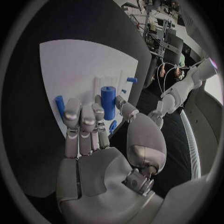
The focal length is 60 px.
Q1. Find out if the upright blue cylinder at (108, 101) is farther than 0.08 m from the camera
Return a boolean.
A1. True

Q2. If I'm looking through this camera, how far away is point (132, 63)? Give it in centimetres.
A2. I'd estimate 24.7 cm.

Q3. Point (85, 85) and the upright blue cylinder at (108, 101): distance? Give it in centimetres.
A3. Best guess: 6.2 cm.

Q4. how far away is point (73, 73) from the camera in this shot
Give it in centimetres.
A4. Its depth is about 10.1 cm.

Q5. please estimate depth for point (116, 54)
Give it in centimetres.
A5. Maybe 15.9 cm.

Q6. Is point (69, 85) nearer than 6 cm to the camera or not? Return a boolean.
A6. False

